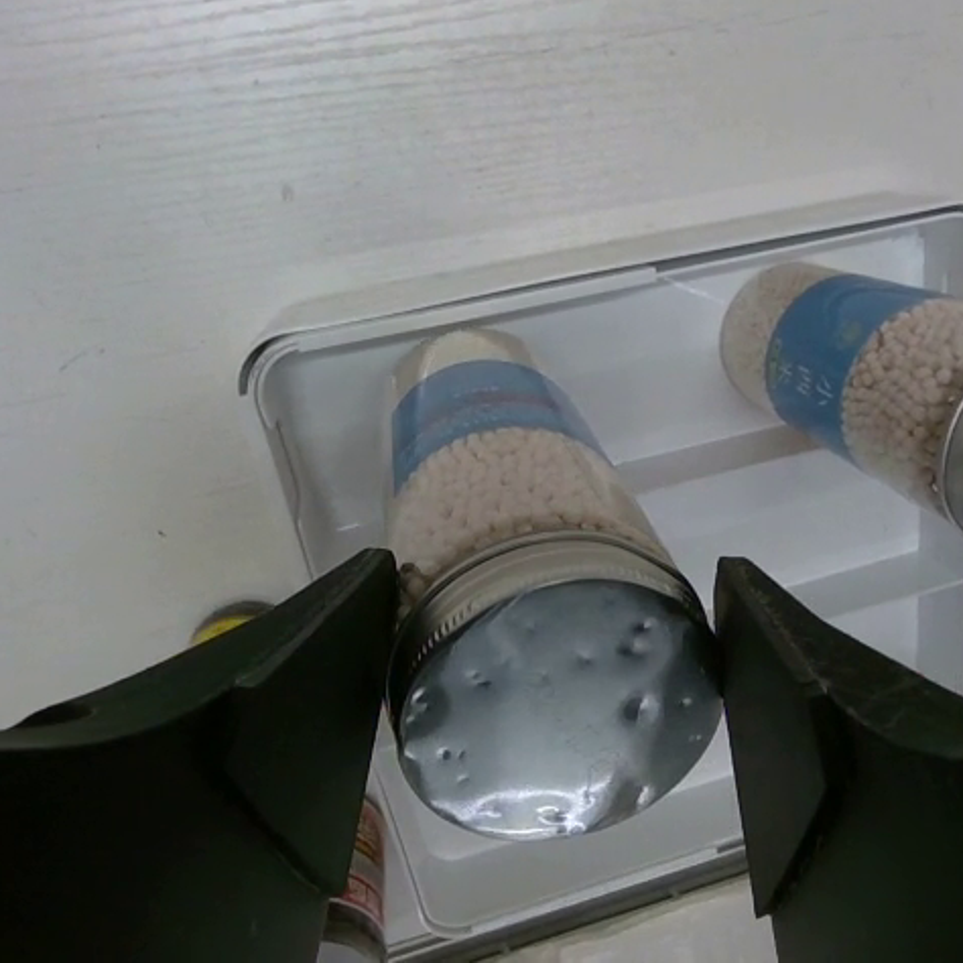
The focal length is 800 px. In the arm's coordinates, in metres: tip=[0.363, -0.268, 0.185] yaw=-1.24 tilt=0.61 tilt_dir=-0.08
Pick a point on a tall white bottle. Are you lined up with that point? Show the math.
Tall white bottle: at (482, 445)
Going straight down, the gripper lands at: (555, 572)
Error right in the picture ≈ -0.008 m
Error up in the picture ≈ 0.017 m
Picture right, in the arm's axes = (cos(yaw), sin(yaw)) = (cos(-1.24), sin(-1.24)) = (0.325, -0.946)
Picture up, in the arm's axes = (-sin(yaw), cos(yaw)) = (0.946, 0.325)
Move = error right × picture right + error up × picture up = -0.008 × (0.325, -0.946) + 0.017 × (0.946, 0.325) = (0.013, 0.013) m
Target = tip + move = (0.363, -0.268) + (0.013, 0.013) = (0.376, -0.255) m
Distance to move = √(0.013² + 0.013²) = 0.018 m
Lined up (within 0.02 m)? 0.018 < 0.02, so yes
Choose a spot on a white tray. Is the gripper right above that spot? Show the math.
White tray: at (620, 257)
Going straight down, the gripper lands at: (555, 572)
Error right in the picture ≈ 0.058 m
Error up in the picture ≈ 0.049 m
Picture right, in the arm's axes = (cos(yaw), sin(yaw)) = (cos(-1.24), sin(-1.24)) = (0.325, -0.946)
Picture up, in the arm's axes = (-sin(yaw), cos(yaw)) = (0.946, 0.325)
Move = error right × picture right + error up × picture up = 0.058 × (0.325, -0.946) + 0.049 × (0.946, 0.325) = (0.065, -0.039) m
Target = tip + move = (0.363, -0.268) + (0.065, -0.039) = (0.428, -0.307) m
Distance to move = √(0.065² + (-0.039)²) = 0.076 m
Lined up (within 0.02 m)? 0.076 ≥ 0.02, so no
